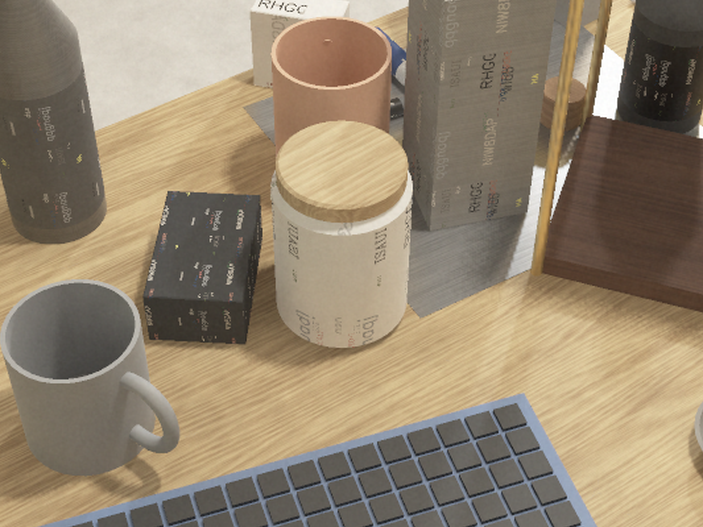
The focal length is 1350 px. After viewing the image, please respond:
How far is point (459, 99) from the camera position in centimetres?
88.2

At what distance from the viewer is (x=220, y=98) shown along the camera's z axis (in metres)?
1.07

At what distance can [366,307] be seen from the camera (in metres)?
0.86

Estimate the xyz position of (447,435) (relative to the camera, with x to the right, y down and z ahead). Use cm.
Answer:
(5.9, 10.5, 81.9)

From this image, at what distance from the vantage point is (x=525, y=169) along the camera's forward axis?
945mm

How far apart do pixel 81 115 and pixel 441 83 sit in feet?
0.79

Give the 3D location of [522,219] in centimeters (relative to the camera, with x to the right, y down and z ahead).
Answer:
(12.4, -3.2, 97.4)

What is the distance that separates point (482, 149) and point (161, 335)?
0.25 meters

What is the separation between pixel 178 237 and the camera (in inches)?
35.38

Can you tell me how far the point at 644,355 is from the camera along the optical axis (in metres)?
0.89

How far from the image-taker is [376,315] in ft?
2.84

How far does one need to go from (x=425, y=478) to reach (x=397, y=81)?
1.300 ft

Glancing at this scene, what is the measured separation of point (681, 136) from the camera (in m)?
1.01
